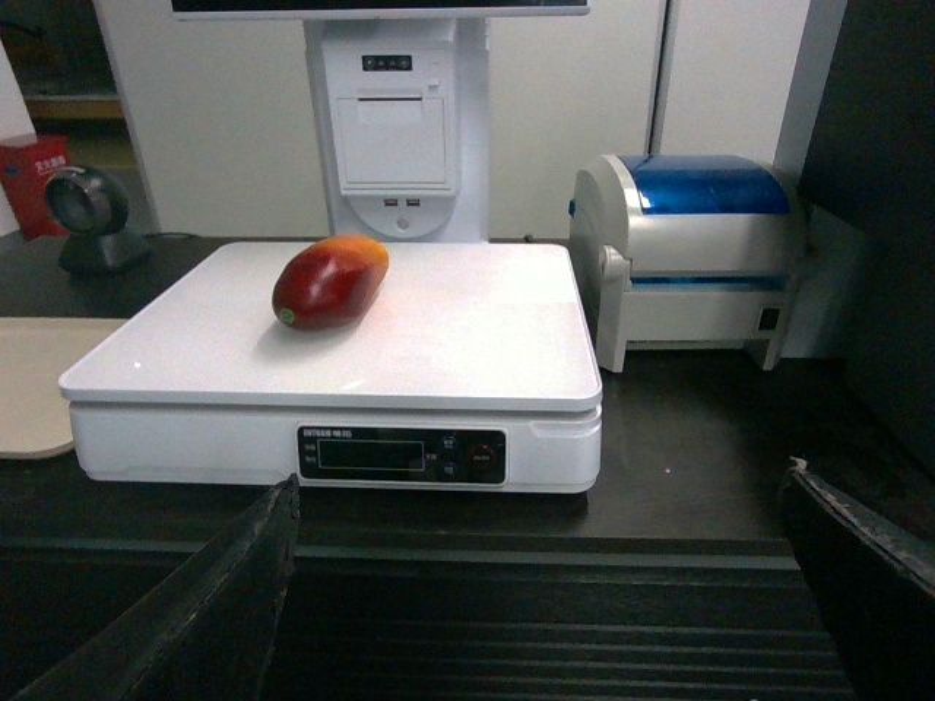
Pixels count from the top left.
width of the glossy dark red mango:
7.7 cm
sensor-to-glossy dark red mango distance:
40.8 cm
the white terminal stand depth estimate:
58.8 cm
